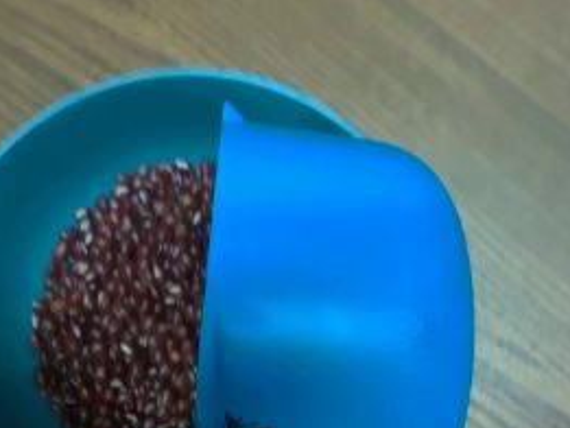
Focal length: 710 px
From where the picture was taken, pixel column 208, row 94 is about 24.6 cm away.
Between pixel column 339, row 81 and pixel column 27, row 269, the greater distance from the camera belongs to pixel column 339, row 81.
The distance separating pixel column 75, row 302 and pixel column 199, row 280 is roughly 5.0 cm.
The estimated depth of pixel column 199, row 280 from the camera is 27.5 cm.
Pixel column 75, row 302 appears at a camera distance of 27.2 cm.
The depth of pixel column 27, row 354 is 26.9 cm.
